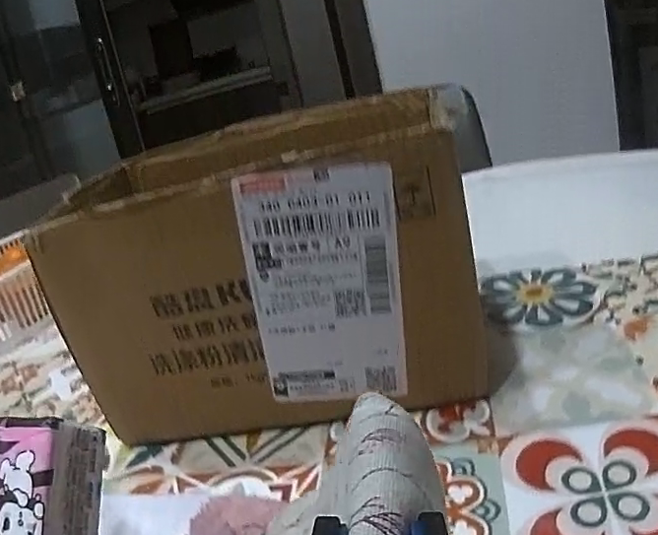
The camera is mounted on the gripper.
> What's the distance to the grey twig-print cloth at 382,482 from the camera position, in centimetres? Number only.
12.9
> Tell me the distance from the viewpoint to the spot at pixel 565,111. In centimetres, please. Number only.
142.5
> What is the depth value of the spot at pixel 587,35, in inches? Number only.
52.7
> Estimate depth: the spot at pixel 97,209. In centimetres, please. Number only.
29.0
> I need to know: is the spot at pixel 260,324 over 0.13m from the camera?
Yes
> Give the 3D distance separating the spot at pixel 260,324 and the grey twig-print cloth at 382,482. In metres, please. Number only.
0.187
